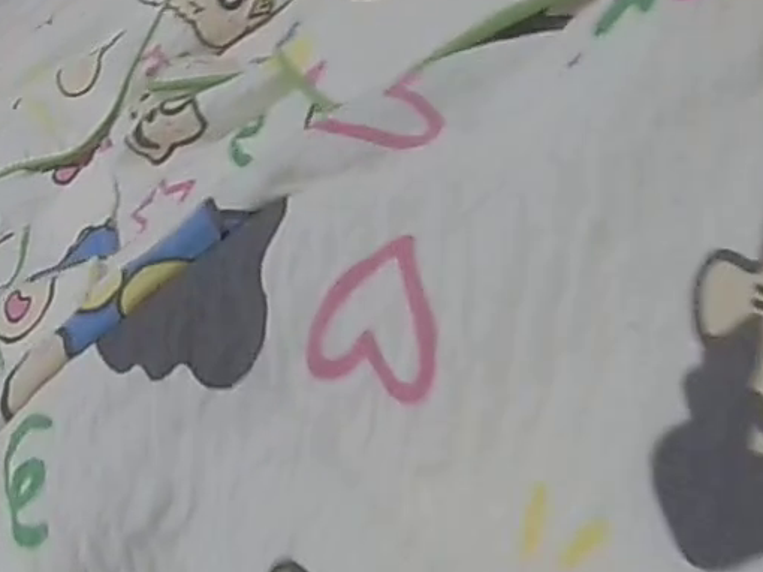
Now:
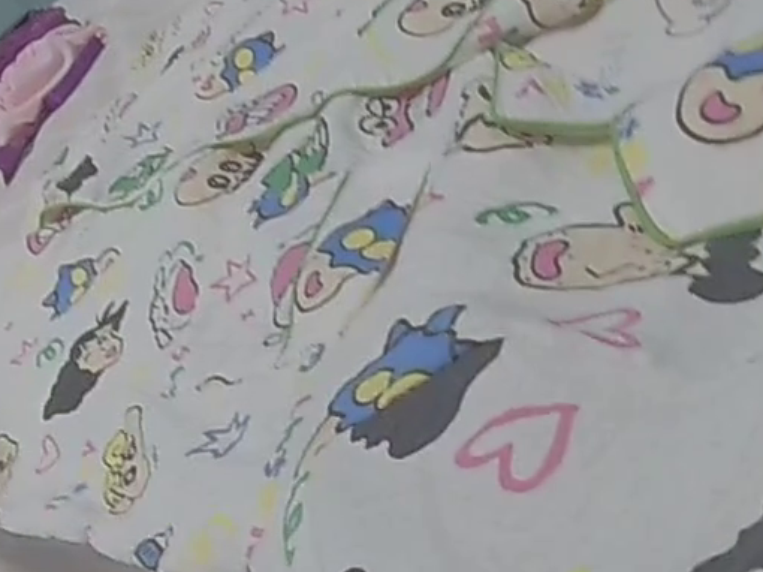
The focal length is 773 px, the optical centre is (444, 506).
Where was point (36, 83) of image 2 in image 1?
out of view
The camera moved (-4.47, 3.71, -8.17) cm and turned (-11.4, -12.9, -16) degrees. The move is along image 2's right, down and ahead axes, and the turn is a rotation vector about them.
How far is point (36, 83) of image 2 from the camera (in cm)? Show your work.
Match in image 1: out of view, so can't triangulate
Depth by eye ≈ 68.0 cm
